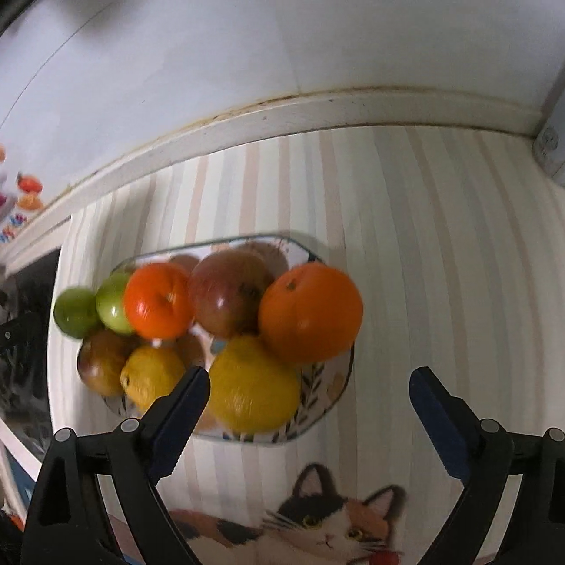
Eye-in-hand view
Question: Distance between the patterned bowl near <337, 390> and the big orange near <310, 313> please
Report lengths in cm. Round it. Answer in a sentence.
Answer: Measured in 3D, the distance from the patterned bowl near <337, 390> to the big orange near <310, 313> is 7 centimetres.

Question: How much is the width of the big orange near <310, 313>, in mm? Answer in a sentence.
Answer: The big orange near <310, 313> measures 62 millimetres across.

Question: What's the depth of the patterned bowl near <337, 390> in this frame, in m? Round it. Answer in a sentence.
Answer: The patterned bowl near <337, 390> sits 0.17 metres from the camera.

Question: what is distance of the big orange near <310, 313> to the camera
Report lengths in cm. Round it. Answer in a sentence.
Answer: The camera sees the big orange near <310, 313> at a depth of 14 centimetres.

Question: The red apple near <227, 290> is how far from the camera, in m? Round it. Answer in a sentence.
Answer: The estimated depth of the red apple near <227, 290> from the camera is 0.16 metres.

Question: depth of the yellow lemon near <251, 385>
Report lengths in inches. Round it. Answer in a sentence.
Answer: The distance between the lens and the yellow lemon near <251, 385> is 6 inches.

